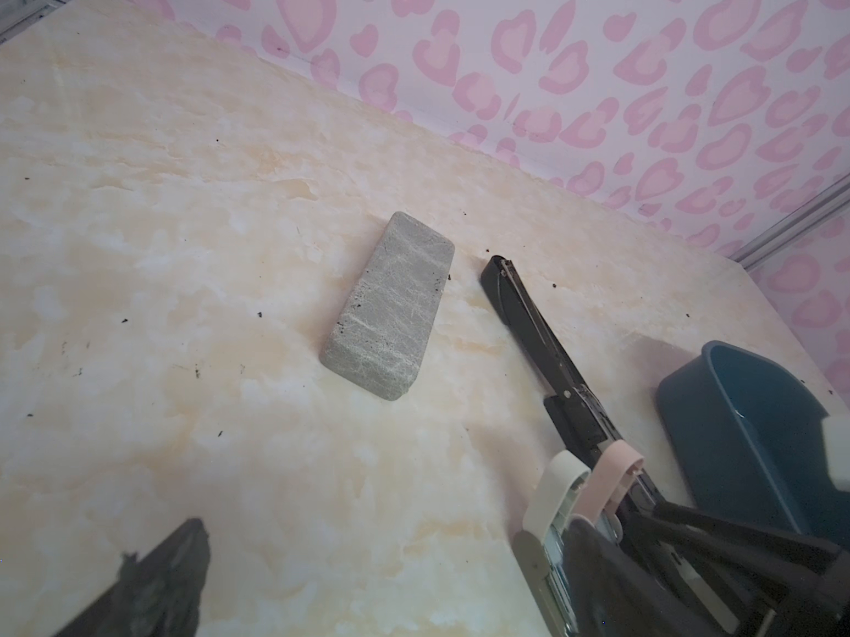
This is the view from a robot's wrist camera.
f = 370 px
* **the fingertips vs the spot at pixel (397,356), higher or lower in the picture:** lower
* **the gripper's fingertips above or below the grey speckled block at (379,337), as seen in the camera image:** below
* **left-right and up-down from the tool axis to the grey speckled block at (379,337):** 0.1 centimeters to the right, 3.1 centimeters down
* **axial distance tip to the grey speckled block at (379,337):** 16.2 centimeters
